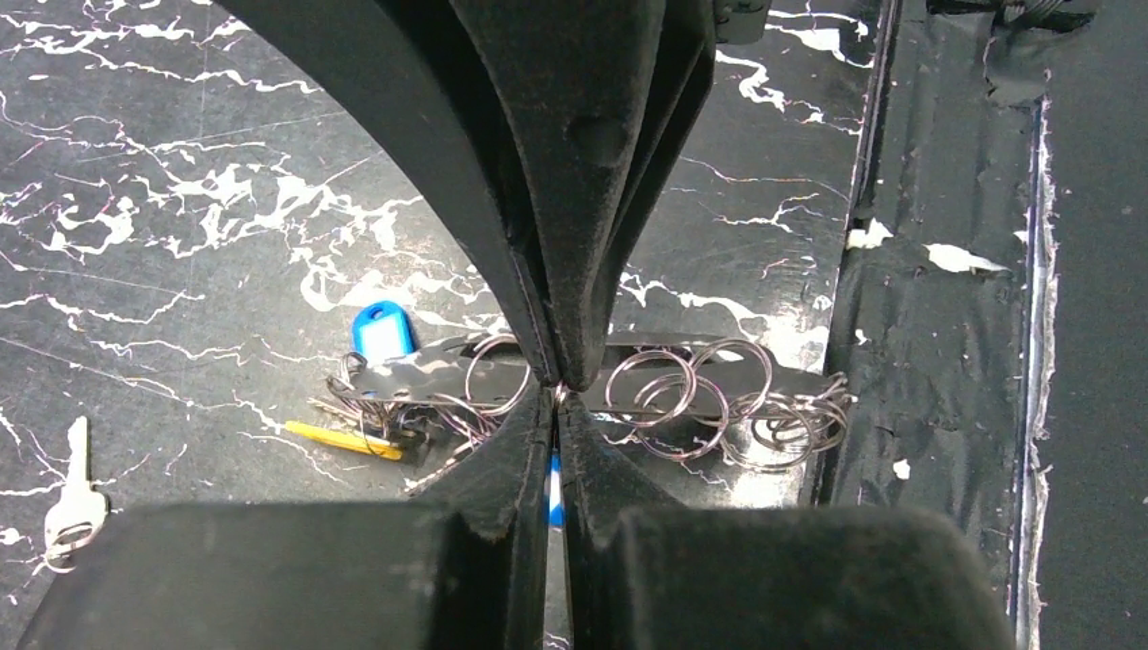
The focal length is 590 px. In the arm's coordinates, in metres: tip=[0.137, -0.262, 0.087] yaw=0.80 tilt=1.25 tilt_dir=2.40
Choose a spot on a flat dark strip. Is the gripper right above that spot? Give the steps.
Flat dark strip: pixel (433, 373)
Going straight down, the gripper lands at: (554, 400)
Error right in the picture ≈ -0.045 m
Error up in the picture ≈ 0.020 m
Picture right, in the arm's axes = (cos(yaw), sin(yaw)) = (cos(0.80), sin(0.80)) = (0.697, 0.717)
Picture up, in the arm's axes = (-sin(yaw), cos(yaw)) = (-0.717, 0.697)
Move = error right · picture right + error up · picture up = -0.045 · (0.697, 0.717) + 0.020 · (-0.717, 0.697) = (-0.046, -0.018) m
New position = tip + move = (0.137, -0.262) + (-0.046, -0.018) = (0.091, -0.280) m
Distance to move = √((-0.046)² + (-0.018)²) = 0.049 m
Lined up (within 0.02 m)? 0.049 ≥ 0.02, so no
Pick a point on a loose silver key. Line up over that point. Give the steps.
Loose silver key: pixel (71, 504)
Going straight down, the gripper lands at: (554, 400)
Error right in the picture ≈ -0.195 m
Error up in the picture ≈ -0.020 m
Picture right, in the arm's axes = (cos(yaw), sin(yaw)) = (cos(0.80), sin(0.80)) = (0.697, 0.717)
Picture up, in the arm's axes = (-sin(yaw), cos(yaw)) = (-0.717, 0.697)
Move = error right · picture right + error up · picture up = -0.195 · (0.697, 0.717) + (-0.020) · (-0.717, 0.697) = (-0.122, -0.154) m
New position = tip + move = (0.137, -0.262) + (-0.122, -0.154) = (0.015, -0.416) m
Distance to move = √((-0.122)² + (-0.154)²) = 0.196 m
Lined up already (within 0.02 m)? 0.196 ≥ 0.02, so no
